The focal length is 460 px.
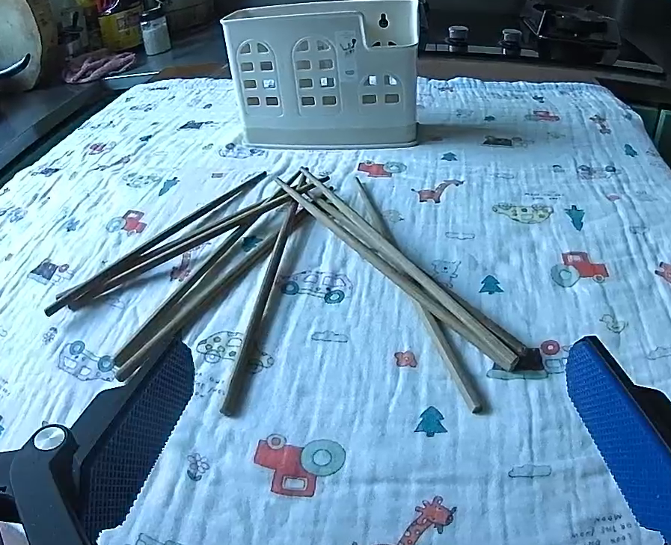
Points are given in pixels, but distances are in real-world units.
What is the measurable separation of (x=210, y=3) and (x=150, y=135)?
2.560ft

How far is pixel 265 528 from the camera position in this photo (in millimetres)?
196

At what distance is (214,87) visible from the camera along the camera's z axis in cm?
65.7

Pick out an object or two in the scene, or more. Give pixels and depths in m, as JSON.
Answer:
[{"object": "chopsticks", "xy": [268, 276], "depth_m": 0.316}, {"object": "holder", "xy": [322, 78], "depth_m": 0.419}]

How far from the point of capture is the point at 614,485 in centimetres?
18.4

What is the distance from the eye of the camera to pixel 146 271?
340mm

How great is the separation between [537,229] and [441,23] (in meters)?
0.807

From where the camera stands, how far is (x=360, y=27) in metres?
0.376

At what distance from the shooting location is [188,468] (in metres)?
0.221

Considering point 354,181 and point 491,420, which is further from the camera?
point 354,181

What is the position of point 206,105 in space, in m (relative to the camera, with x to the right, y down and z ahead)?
(-0.185, -0.229, 0.602)

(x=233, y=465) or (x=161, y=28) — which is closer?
(x=233, y=465)

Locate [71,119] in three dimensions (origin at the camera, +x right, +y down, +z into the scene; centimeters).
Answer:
(-55.6, -29.5, 80.5)

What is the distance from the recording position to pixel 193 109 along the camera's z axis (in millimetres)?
595

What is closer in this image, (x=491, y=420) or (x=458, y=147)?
(x=491, y=420)

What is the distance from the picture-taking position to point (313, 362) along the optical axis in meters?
0.268

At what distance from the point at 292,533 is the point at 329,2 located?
0.461m

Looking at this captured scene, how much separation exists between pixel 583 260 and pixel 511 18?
0.958m
